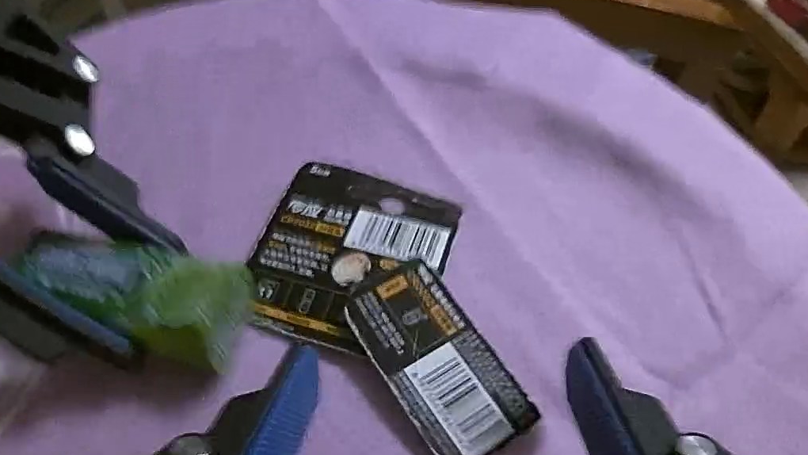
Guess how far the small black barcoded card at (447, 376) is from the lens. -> The small black barcoded card at (447, 376) lies at roughly 13.6 cm from the camera.
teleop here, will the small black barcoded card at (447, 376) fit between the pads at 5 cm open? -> yes
